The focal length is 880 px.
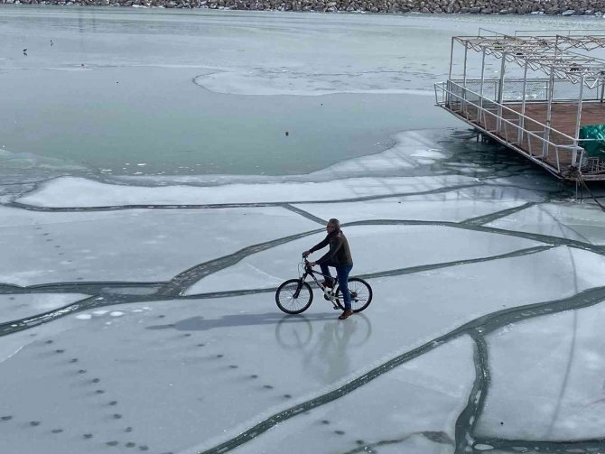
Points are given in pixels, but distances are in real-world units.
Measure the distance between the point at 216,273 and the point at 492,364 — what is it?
4.15 m

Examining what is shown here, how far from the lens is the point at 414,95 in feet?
90.8

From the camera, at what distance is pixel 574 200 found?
52.2 ft

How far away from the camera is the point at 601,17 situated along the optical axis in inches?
2389

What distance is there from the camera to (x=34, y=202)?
49.2 ft

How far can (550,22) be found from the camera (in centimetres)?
5597

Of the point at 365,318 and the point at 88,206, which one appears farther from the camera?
the point at 88,206

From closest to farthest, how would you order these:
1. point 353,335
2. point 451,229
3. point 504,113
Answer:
1. point 353,335
2. point 451,229
3. point 504,113

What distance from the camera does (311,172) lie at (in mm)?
17906

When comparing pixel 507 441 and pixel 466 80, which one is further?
pixel 466 80

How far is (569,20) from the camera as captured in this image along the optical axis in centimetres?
5819

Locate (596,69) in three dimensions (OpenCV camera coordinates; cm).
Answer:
(581, -310, 1738)

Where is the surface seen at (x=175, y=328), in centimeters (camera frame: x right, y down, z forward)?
(-142, 114, 984)

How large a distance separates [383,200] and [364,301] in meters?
5.64

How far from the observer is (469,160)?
1936 centimetres

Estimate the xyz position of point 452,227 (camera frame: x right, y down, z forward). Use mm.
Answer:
(2422, 0, 14164)

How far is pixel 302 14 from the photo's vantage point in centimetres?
6100

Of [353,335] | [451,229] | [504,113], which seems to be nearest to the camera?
[353,335]

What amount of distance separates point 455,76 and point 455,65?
3296 millimetres

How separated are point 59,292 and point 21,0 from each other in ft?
195

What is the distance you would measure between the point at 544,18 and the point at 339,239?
2170 inches

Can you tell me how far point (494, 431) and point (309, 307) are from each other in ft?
10.6

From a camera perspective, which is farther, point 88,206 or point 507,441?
point 88,206
